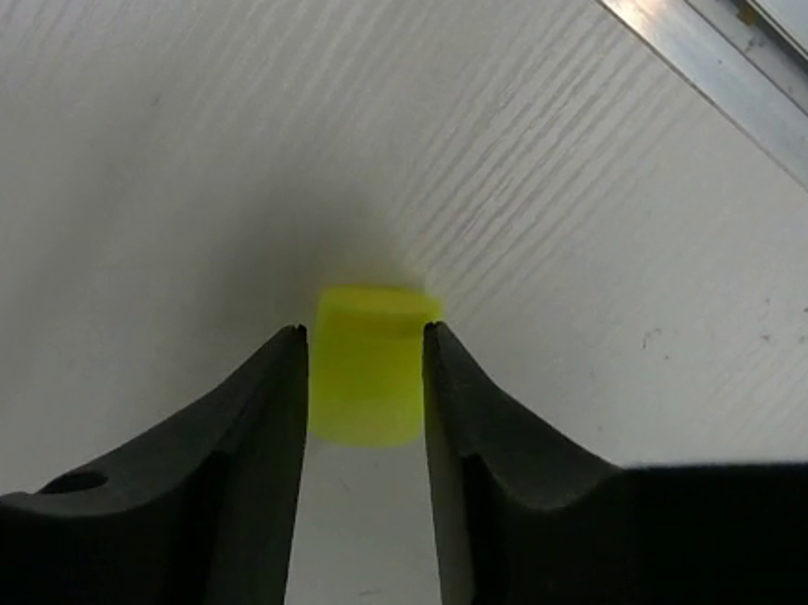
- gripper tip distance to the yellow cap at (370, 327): 4 millimetres
